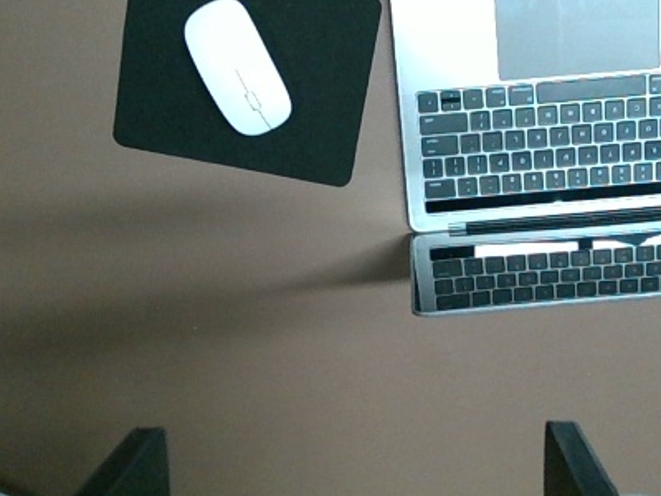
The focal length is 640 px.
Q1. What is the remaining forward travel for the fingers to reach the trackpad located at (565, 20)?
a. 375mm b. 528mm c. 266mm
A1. a. 375mm

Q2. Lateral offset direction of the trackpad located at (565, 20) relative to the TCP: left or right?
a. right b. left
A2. a. right

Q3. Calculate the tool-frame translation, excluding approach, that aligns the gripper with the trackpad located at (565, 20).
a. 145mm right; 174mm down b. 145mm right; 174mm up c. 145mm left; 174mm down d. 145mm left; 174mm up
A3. b. 145mm right; 174mm up

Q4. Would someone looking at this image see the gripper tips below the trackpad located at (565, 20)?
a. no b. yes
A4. b. yes

